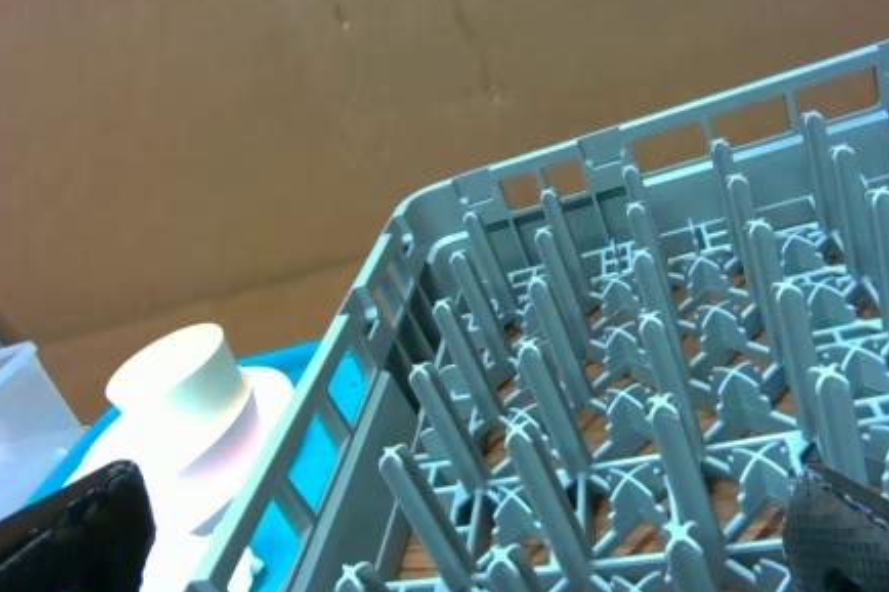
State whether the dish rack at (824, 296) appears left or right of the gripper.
right
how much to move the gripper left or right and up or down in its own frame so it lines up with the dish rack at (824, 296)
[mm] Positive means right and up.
(178, -85)
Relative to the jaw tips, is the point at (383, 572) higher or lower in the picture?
lower
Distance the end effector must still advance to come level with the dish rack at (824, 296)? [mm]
223
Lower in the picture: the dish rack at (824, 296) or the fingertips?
the fingertips
